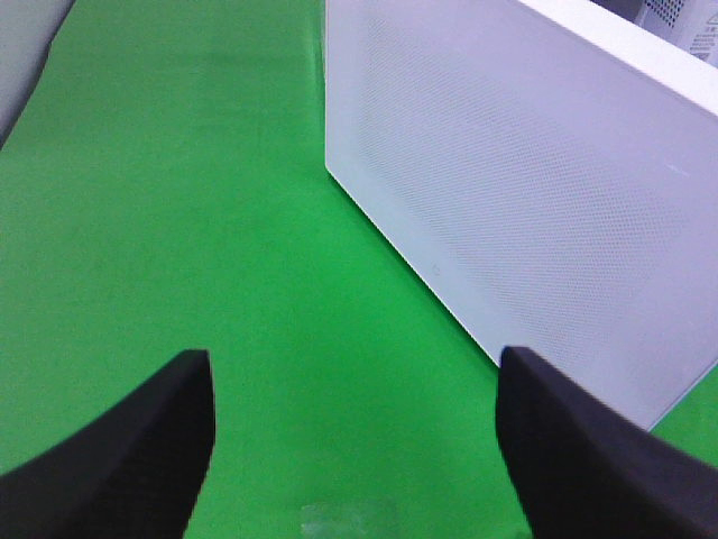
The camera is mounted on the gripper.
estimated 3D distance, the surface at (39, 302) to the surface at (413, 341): 12 in.
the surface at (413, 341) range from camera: 16 in.
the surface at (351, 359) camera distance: 16 in.
